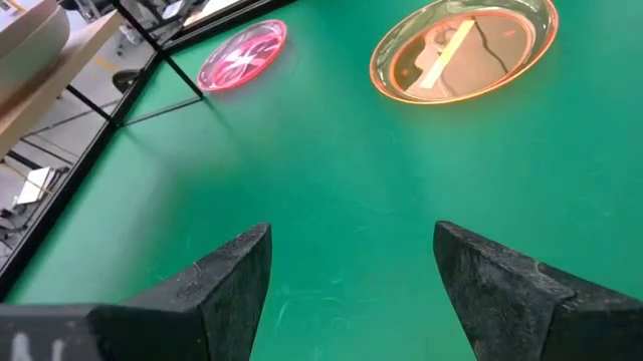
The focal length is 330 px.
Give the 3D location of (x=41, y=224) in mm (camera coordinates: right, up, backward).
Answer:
(-399, -57, -454)

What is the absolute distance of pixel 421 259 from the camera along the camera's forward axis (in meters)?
0.213

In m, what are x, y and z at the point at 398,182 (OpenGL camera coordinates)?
(0.058, 0.001, -0.256)

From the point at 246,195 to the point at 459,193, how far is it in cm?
19.7

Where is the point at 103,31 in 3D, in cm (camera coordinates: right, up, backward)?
(-24.5, 17.0, -35.8)

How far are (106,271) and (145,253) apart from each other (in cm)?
5.3

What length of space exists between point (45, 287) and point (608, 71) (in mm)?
588

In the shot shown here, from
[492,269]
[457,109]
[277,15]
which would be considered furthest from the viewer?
[277,15]

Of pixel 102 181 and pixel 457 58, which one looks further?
pixel 102 181

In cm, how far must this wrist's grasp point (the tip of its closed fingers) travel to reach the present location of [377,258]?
12.4

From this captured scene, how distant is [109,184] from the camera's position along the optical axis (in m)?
0.462

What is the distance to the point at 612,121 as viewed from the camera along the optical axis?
0.211 metres

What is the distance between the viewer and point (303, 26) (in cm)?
49.5

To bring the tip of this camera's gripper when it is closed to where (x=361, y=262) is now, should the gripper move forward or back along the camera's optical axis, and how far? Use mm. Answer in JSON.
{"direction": "forward", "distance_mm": 121}

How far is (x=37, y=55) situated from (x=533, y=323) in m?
0.421

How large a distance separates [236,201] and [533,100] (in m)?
0.272

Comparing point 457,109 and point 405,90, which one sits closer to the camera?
point 457,109

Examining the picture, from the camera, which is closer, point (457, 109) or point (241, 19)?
point (457, 109)

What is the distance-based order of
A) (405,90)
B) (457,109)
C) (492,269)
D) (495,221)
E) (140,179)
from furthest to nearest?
(140,179) → (405,90) → (457,109) → (495,221) → (492,269)

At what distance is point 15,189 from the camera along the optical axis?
6.720ft

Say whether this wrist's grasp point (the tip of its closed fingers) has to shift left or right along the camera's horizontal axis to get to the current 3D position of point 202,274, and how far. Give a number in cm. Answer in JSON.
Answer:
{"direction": "left", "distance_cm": 3.6}

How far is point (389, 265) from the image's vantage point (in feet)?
0.722

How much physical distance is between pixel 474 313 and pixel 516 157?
0.179m

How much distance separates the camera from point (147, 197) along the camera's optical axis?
0.400 m

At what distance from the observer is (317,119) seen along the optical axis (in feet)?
1.133

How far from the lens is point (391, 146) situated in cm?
28.1

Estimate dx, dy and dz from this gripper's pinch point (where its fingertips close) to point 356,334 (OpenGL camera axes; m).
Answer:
(0.010, -0.076, -0.094)
